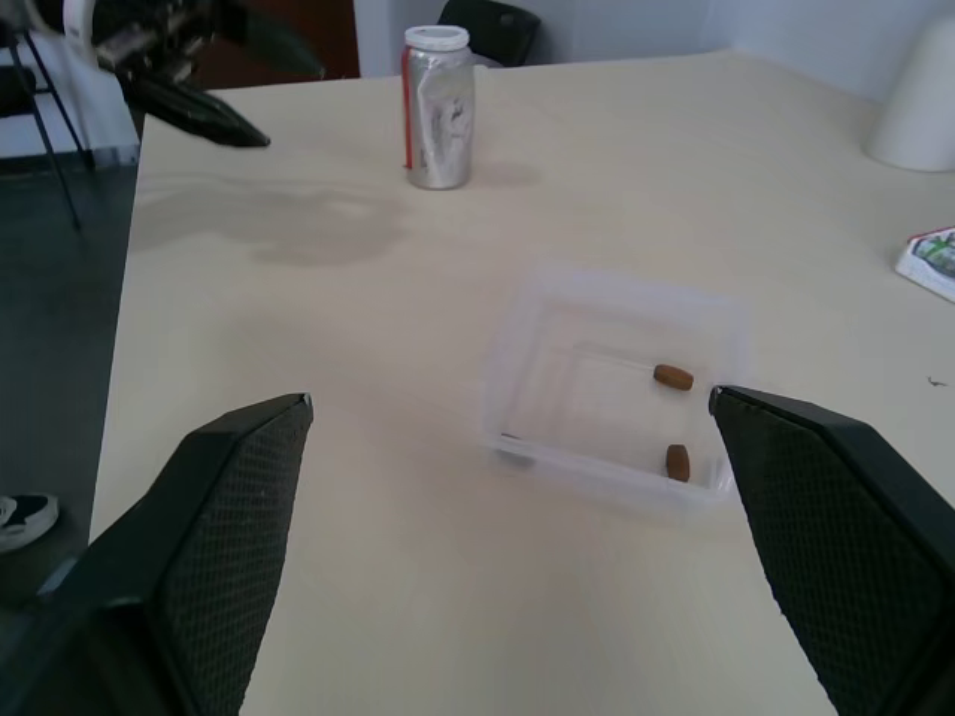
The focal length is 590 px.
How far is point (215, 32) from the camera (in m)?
0.320
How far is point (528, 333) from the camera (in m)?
0.315
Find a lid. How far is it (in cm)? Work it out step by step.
Position in the image: (436, 38)
Endpoints: (406, 38), (469, 38)
Size in pixels = 469 - 406 = 63 px
Actual size ≈ 4.3 cm
Depth = focal length × actual size / size in pixels = 590 × 4.3 / 63 = 40.3 cm
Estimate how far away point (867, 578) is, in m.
0.064
